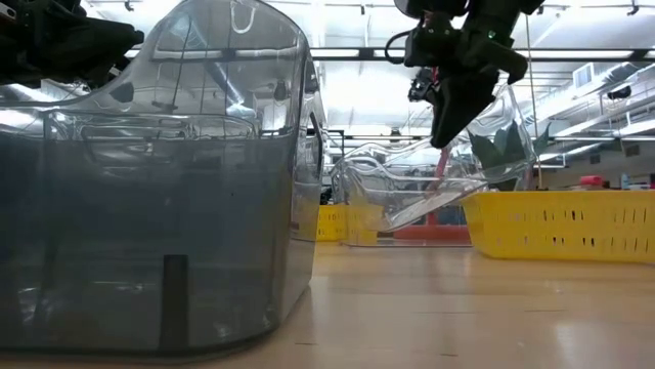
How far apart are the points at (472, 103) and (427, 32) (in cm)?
9.5
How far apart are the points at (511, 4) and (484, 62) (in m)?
0.124
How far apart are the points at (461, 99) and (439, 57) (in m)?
0.059
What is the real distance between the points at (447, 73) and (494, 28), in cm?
6.9
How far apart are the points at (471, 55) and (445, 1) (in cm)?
12.4
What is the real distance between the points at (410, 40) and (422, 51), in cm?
2.1
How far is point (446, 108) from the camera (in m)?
0.388
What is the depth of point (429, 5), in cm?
41.2
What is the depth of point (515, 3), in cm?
38.2
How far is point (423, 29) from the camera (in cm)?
37.5
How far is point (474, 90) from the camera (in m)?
0.367
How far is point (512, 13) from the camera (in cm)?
38.3
